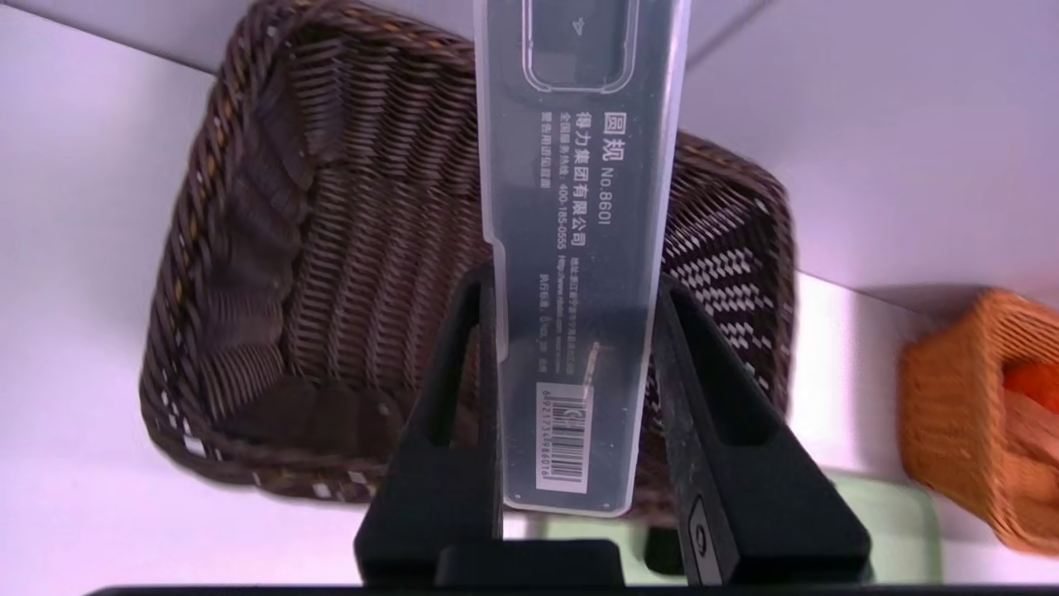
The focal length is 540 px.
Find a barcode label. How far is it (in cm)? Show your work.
Pixel: (564, 400)
Edges: (536, 437), (590, 439)
Size in pixels = √((590 - 536)² + (439 - 437)²) = 54 px
Physical size ≈ 1.6 cm
Depth = focal length × physical size / size in pixels = 540 × 1.6 / 54 = 16.0 cm
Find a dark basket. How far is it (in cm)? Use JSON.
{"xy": [325, 245], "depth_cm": 29.4}
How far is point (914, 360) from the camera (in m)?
0.47
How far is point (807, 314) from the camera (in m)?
0.46
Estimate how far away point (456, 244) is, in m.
0.33
